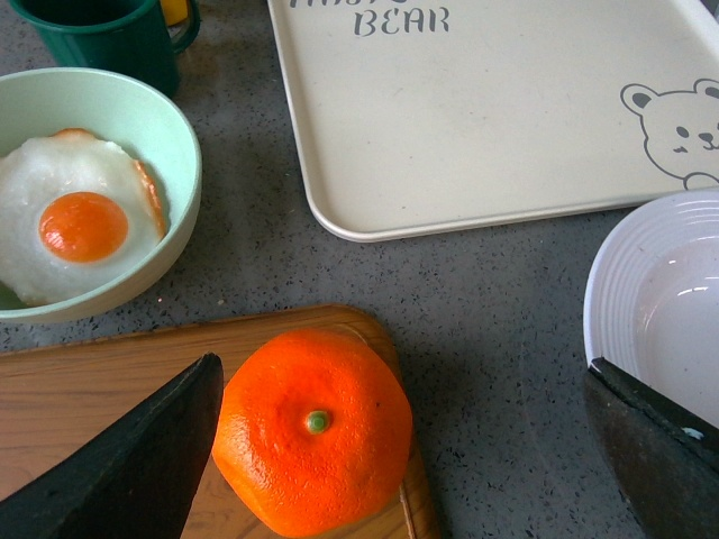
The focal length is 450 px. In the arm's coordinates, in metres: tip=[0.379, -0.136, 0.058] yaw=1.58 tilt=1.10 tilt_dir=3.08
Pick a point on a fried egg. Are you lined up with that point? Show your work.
Fried egg: pixel (79, 218)
Where the gripper would land if lowered straight down: (357, 432)
Offset right in the picture: about -0.132 m
Offset up in the picture: about 0.101 m
Picture right, in the arm's axes = (cos(yaw), sin(yaw)) = (cos(1.58), sin(1.58)) = (-0.009, 1.000)
Picture up, in the arm's axes = (-sin(yaw), cos(yaw)) = (-1.000, -0.009)
Move = offset right * picture right + offset up * picture up = -0.132 * (-0.009, 1.000) + 0.101 * (-1.000, -0.009) = (-0.100, -0.133) m
Goal = tip + move = (0.379, -0.136) + (-0.100, -0.133) = (0.279, -0.269) m
Length of the move = sqrt((-0.100)^2 + (-0.133)^2) = 0.166 m
Lined up (within 0.02 m)? 0.166 >= 0.02, so no
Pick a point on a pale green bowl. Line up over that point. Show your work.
Pale green bowl: pixel (179, 146)
Where the gripper would land if lowered straight down: (357, 432)
Offset right in the picture: about -0.090 m
Offset up in the picture: about 0.138 m
Picture right, in the arm's axes = (cos(yaw), sin(yaw)) = (cos(1.58), sin(1.58)) = (-0.009, 1.000)
Picture up, in the arm's axes = (-sin(yaw), cos(yaw)) = (-1.000, -0.009)
Move = offset right * picture right + offset up * picture up = -0.090 * (-0.009, 1.000) + 0.138 * (-1.000, -0.009) = (-0.137, -0.091) m
Goal = tip + move = (0.379, -0.136) + (-0.137, -0.091) = (0.242, -0.227) m
Length of the move = sqrt((-0.137)^2 + (-0.091)^2) = 0.164 m
Already lined up (within 0.02 m)? 0.164 >= 0.02, so no
